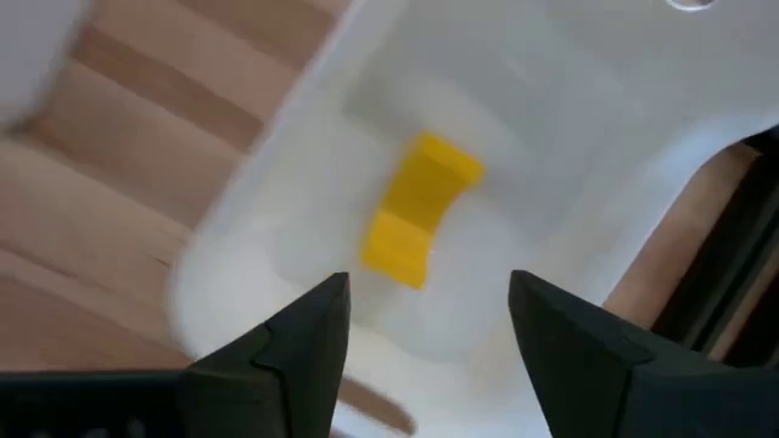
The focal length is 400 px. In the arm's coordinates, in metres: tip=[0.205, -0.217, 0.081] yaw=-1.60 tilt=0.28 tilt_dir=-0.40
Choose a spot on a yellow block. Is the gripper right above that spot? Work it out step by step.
Yellow block: pixel (440, 172)
Where the gripper would land: (402, 244)
Error right in the picture ≈ 0.018 m
Error up in the picture ≈ 0.034 m
Picture right, in the arm's axes = (cos(yaw), sin(yaw)) = (cos(-1.60), sin(-1.60)) = (-0.029, -1.000)
Picture up, in the arm's axes = (-sin(yaw), cos(yaw)) = (1.000, -0.029)
Move = error right · picture right + error up · picture up = 0.018 · (-0.029, -1.000) + 0.034 · (1.000, -0.029) = (0.033, -0.019) m
New position = tip + move = (0.205, -0.217) + (0.033, -0.019) = (0.238, -0.236) m
Distance to move = √(0.033² + (-0.019)²) = 0.038 m
Lined up (within 0.02 m)? 0.038 ≥ 0.02, so no
